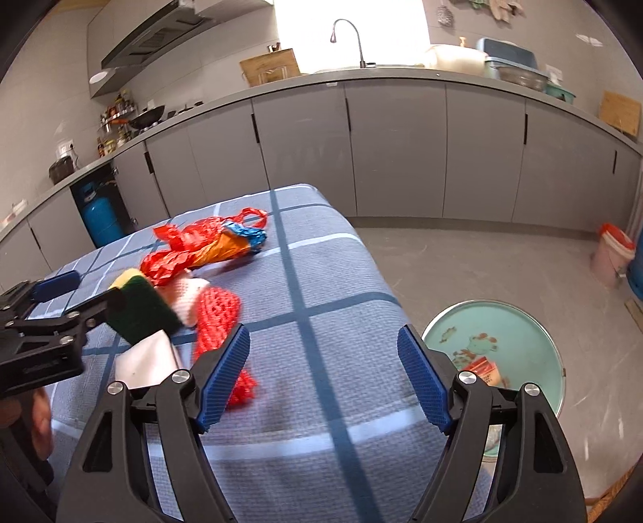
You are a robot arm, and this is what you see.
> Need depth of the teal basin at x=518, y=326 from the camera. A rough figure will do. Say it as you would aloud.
Two hundred sixty-nine millimetres.
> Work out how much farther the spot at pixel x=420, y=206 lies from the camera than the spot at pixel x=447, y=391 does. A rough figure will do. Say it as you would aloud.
One thousand twenty-five millimetres.
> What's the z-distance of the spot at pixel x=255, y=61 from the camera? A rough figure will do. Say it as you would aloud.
One thousand ninety-eight millimetres.
